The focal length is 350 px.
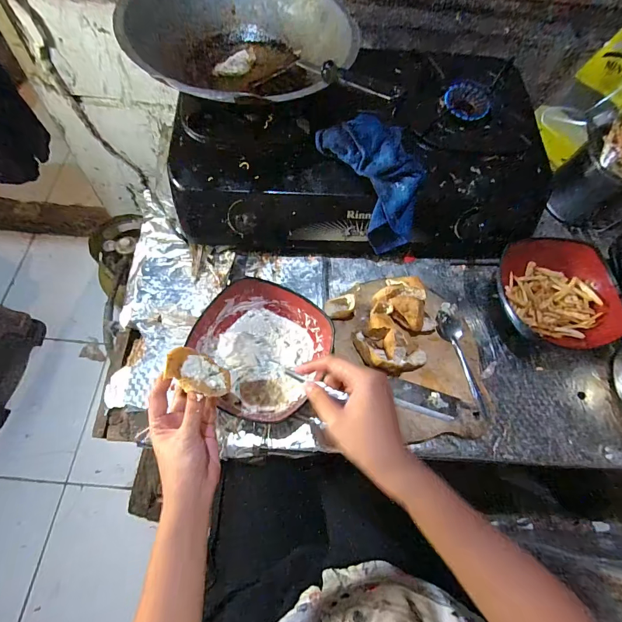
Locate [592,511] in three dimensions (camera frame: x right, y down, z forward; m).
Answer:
(0.807, 0.574, 0.996)

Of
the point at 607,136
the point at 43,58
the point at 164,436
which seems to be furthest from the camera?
the point at 43,58

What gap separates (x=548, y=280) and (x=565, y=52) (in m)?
0.475

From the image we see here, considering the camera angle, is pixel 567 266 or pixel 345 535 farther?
pixel 567 266

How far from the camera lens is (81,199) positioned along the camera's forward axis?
140.7cm

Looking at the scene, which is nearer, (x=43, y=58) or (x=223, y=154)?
(x=223, y=154)

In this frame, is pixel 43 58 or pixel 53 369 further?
pixel 53 369

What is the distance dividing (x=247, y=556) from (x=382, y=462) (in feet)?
0.998

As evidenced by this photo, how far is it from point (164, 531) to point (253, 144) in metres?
0.503

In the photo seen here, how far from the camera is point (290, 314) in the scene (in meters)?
0.518

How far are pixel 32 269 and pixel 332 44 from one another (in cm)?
134.1

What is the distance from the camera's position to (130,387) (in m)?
0.490

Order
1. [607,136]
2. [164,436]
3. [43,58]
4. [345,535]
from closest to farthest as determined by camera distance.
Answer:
[164,436], [345,535], [607,136], [43,58]

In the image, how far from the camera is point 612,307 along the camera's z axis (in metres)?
0.520

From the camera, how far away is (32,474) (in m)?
0.985

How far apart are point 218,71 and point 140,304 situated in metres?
0.371

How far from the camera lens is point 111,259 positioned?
100.5cm

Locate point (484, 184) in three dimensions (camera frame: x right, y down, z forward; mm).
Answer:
(263, -193, 529)

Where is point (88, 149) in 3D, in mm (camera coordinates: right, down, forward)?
(-602, -438, 941)

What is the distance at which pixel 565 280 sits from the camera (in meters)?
0.560

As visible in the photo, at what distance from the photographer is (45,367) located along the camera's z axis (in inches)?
43.74

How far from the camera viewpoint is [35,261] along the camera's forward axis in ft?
4.287

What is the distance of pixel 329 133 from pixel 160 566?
1.770 feet
